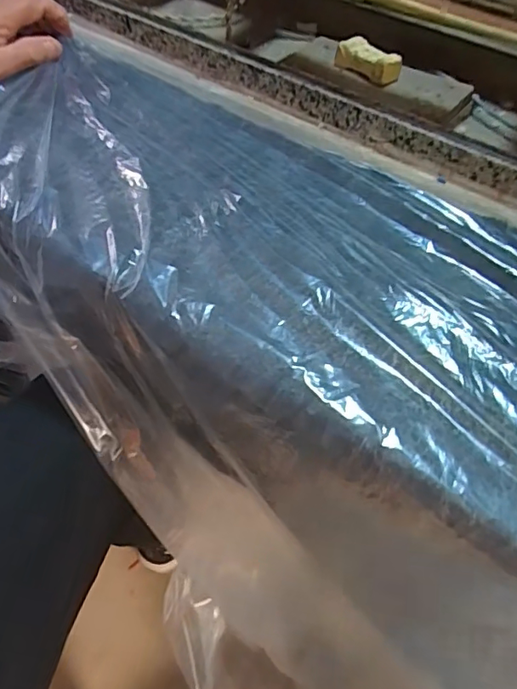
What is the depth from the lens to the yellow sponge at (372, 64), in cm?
42.5
